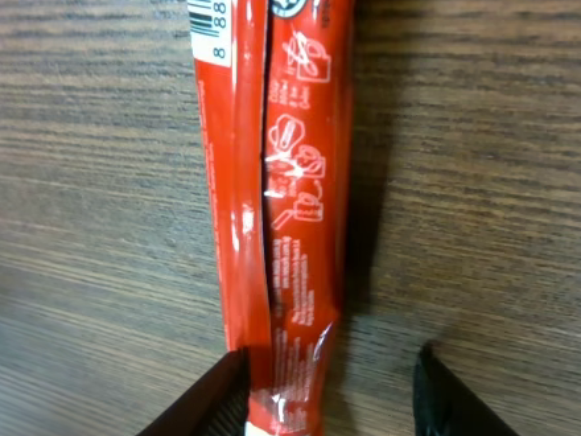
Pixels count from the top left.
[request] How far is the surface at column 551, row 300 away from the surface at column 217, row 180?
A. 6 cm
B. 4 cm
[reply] A
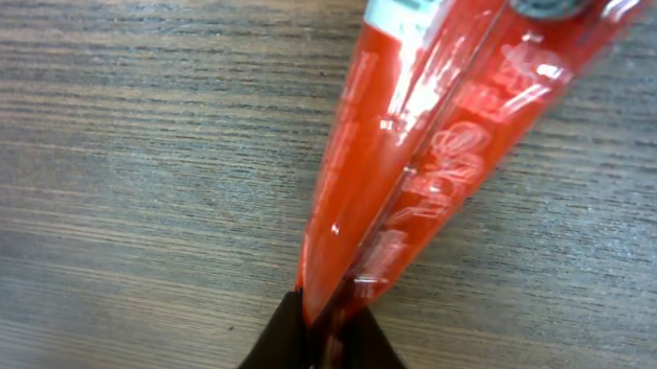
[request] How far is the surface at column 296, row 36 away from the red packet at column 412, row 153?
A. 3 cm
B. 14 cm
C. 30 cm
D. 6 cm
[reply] A
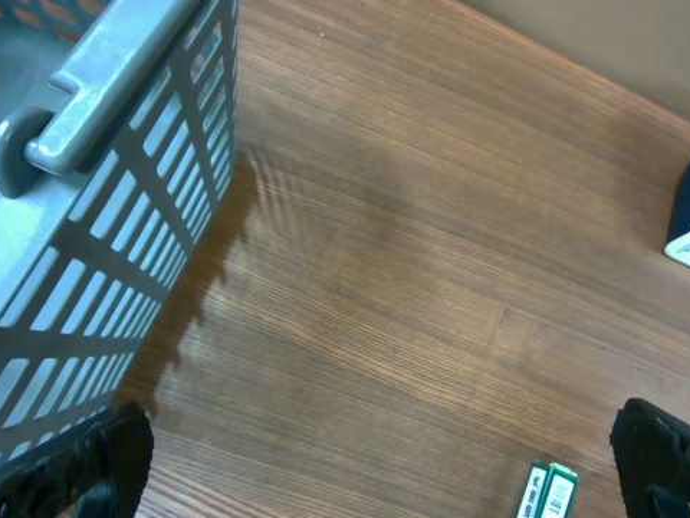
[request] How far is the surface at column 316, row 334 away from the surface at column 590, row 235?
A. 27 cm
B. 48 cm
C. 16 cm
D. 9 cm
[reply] A
